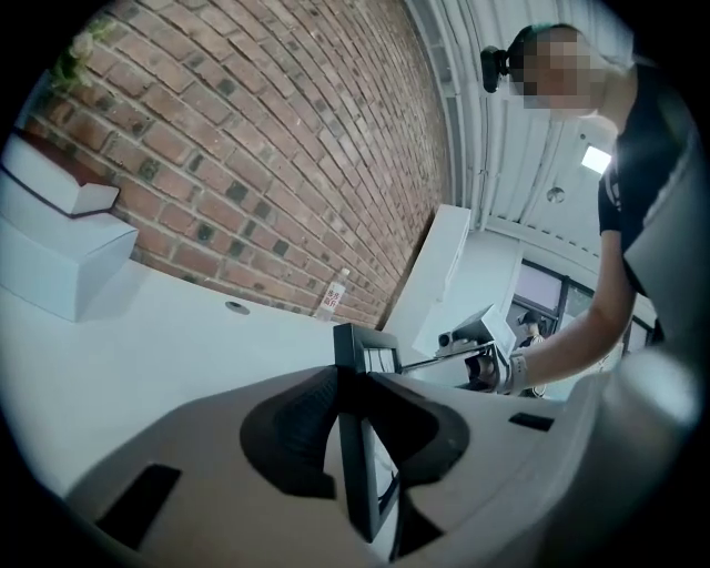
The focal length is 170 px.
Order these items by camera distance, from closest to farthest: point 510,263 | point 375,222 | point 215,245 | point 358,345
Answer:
1. point 358,345
2. point 215,245
3. point 375,222
4. point 510,263

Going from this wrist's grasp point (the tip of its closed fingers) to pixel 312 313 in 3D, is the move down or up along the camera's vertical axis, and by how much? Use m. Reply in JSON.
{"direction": "down", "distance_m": 0.070}

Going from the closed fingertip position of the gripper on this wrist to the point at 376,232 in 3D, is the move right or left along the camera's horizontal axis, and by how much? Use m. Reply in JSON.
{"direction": "right", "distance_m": 0.095}

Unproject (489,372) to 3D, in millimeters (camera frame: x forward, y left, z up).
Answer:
(151, -156, -104)

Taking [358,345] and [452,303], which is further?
[452,303]

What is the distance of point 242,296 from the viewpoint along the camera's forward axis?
1.368ft

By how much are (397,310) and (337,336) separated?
114.9cm

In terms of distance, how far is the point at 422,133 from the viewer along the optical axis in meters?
0.804

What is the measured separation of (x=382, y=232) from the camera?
85.1cm

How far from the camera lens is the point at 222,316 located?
0.261 m

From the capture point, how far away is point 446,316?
218.5cm

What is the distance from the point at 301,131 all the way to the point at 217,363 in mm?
555

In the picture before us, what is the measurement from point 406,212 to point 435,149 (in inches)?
25.94

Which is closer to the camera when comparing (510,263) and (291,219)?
(291,219)

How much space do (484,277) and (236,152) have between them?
2.849 meters

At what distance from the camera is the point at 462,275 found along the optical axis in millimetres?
2254

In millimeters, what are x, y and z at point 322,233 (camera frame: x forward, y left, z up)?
(562, 118, 174)

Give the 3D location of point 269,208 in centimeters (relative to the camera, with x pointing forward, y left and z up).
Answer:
(39.1, 23.0, 19.9)

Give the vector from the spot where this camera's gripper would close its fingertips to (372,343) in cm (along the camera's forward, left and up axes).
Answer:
(1.9, -0.5, 0.5)

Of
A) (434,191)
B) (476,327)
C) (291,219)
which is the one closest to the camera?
(476,327)

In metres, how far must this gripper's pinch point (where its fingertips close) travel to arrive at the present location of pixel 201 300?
0.348

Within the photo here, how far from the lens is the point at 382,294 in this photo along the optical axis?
1.129 m

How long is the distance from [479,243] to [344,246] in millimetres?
2601

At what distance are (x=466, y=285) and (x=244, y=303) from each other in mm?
2626

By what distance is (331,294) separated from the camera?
2.115 feet

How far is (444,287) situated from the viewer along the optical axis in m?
1.265

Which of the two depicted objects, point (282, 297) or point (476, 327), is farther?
point (282, 297)
